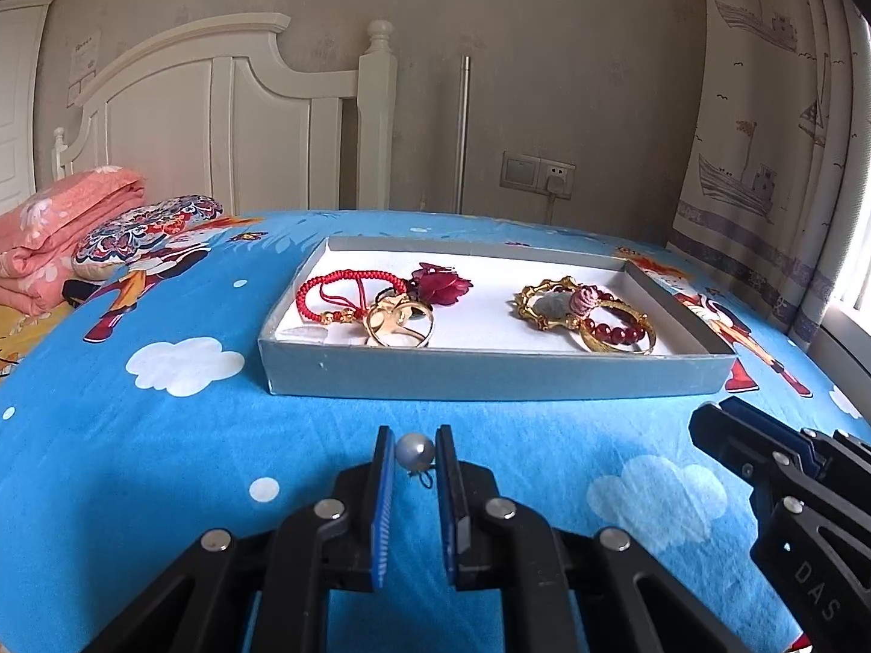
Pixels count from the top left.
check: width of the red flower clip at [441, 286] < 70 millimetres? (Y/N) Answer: Y
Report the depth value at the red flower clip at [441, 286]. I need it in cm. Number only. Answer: 25.8
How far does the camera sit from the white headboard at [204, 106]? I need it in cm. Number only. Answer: 74.3
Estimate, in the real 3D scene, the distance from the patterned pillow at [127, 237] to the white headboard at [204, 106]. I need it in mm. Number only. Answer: 509
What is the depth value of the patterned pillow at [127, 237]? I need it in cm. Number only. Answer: 52.2
